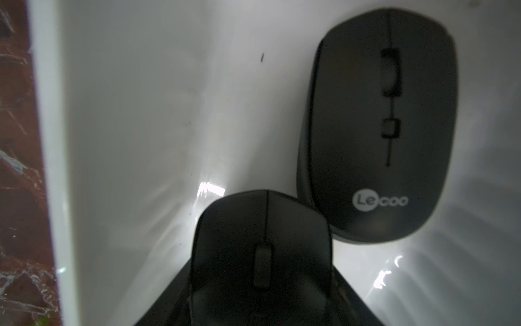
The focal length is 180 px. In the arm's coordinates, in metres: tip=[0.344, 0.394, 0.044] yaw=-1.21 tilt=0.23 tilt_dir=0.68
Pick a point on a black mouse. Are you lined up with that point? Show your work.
Black mouse: at (375, 148)
Where the gripper would land: (258, 266)
Error right in the picture ≈ 0.046 m
Error up in the picture ≈ 0.060 m
Picture right, in the arm's axes = (cos(yaw), sin(yaw)) = (cos(-1.21), sin(-1.21)) = (0.353, -0.936)
Picture up, in the arm's axes = (-sin(yaw), cos(yaw)) = (0.936, 0.353)
Move = error right × picture right + error up × picture up = 0.046 × (0.353, -0.936) + 0.060 × (0.936, 0.353) = (0.072, -0.022) m
New position = tip + move = (0.344, 0.394) + (0.072, -0.022) = (0.416, 0.372) m
Distance to move = √(0.072² + (-0.022)²) = 0.075 m
Lined up (within 0.02 m)? 0.075 ≥ 0.02, so no
